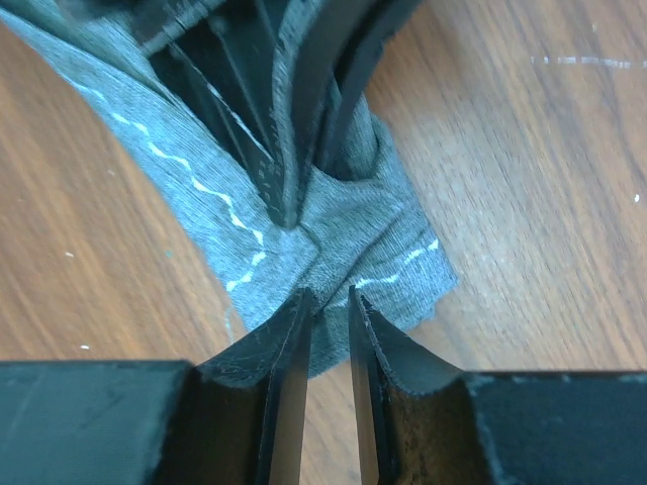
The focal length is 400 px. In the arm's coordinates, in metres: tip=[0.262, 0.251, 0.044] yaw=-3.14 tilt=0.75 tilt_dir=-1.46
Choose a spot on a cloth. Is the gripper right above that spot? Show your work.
Cloth: pixel (362, 234)
Spot straight below the gripper: (329, 293)
Gap right in the image ≈ 0.012 m
Gap up in the image ≈ 0.023 m
Image right, in the arm's axes = (cos(yaw), sin(yaw)) = (cos(-3.14), sin(-3.14)) = (-1.000, -0.002)
Image up, in the arm's axes = (-sin(yaw), cos(yaw)) = (0.002, -1.000)
Move = gap right · image right + gap up · image up = 0.012 · (-1.000, -0.002) + 0.023 · (0.002, -1.000) = (-0.012, -0.023) m
Target = tip + move = (0.262, 0.251) + (-0.012, -0.023) = (0.250, 0.228) m
Length of the move = √((-0.012)² + (-0.023)²) = 0.026 m
Lined up (within 0.02 m)? 0.026 ≥ 0.02, so no
